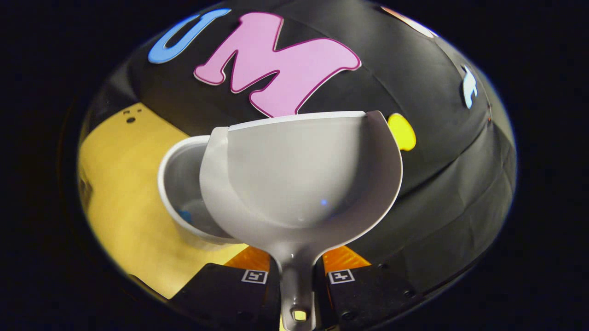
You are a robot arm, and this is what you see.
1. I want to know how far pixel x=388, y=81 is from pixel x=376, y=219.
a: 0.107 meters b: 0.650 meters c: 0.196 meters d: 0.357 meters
d
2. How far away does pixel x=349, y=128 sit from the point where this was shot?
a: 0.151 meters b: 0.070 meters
a
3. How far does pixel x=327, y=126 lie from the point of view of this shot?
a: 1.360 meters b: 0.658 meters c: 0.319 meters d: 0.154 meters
d
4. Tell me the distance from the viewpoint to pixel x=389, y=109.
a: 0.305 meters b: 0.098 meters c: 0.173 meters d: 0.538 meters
a
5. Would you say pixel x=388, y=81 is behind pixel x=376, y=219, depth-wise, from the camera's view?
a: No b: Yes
b
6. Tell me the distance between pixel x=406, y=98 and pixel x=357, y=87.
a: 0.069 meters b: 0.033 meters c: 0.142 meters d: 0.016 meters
c
